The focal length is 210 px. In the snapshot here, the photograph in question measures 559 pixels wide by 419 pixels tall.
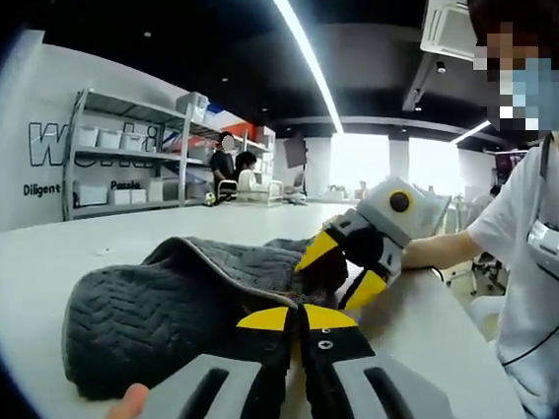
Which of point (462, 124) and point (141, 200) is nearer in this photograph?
point (141, 200)

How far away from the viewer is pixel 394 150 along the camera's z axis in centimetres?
515.3

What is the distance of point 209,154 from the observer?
3095mm

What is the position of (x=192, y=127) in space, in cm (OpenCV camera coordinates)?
(-134.1, -124.7, 282.4)

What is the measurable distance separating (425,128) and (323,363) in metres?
6.427

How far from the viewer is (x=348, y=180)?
570.3 centimetres

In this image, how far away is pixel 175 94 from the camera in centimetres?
276.1

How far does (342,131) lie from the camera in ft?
18.300

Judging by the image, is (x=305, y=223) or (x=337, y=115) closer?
(x=305, y=223)

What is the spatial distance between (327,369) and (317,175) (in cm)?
615.5

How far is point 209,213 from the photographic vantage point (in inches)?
38.70

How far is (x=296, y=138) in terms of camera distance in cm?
236.0

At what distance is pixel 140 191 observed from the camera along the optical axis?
2.151 m

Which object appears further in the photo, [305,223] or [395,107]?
[395,107]

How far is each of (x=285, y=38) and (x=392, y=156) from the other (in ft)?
14.615

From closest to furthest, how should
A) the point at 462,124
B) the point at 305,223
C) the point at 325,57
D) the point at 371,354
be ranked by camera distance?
the point at 371,354 → the point at 305,223 → the point at 325,57 → the point at 462,124

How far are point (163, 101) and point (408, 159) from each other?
6014 mm

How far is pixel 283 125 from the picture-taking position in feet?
19.240

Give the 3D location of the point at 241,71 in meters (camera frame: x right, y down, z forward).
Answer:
(-0.712, -2.402, 3.021)

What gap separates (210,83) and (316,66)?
1949 millimetres

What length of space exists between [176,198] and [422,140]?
626.5 cm

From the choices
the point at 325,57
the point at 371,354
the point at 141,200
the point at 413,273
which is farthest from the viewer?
the point at 325,57

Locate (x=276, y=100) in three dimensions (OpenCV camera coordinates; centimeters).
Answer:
(-10.2, -249.3, 429.7)
